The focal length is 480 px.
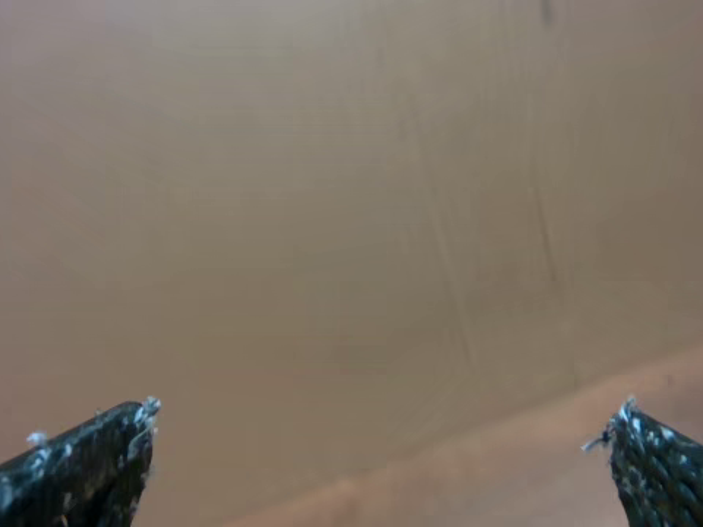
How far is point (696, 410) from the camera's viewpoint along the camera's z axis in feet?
1.908

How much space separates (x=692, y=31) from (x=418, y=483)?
675mm

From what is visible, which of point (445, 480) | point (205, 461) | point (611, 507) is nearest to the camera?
point (611, 507)

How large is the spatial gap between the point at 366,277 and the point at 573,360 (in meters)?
0.343

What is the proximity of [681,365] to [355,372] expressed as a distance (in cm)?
47.7

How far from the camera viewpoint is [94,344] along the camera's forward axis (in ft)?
2.072

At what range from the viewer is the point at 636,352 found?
0.690m

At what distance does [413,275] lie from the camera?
62.4 centimetres

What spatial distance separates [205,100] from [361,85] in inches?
6.82

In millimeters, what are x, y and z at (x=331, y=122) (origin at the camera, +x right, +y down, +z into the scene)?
(-22, -163, 553)

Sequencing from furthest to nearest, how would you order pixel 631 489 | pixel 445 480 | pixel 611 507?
pixel 445 480
pixel 611 507
pixel 631 489

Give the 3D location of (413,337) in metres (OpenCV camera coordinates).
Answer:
(0.087, 0.102, 0.655)

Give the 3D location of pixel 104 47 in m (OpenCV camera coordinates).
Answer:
(-0.259, -0.228, 0.519)

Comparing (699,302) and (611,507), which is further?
(699,302)

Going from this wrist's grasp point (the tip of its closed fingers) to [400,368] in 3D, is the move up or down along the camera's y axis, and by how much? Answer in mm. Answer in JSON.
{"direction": "down", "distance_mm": 114}

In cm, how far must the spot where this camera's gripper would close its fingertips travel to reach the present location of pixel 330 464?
68.0

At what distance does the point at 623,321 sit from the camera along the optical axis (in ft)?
2.195

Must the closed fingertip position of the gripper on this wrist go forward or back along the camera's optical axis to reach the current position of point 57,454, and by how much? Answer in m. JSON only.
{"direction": "back", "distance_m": 0.021}

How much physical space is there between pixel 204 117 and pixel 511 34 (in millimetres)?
361

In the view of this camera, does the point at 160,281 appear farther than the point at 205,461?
No

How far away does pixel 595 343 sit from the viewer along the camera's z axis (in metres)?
0.679

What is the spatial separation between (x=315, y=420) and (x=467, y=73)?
506 millimetres

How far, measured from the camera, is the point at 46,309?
614 millimetres

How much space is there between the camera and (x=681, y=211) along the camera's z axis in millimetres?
615

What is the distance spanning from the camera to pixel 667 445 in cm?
7.5

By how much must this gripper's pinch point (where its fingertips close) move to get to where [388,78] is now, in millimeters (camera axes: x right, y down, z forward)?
(37, -245, 445)

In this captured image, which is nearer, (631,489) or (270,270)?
(631,489)
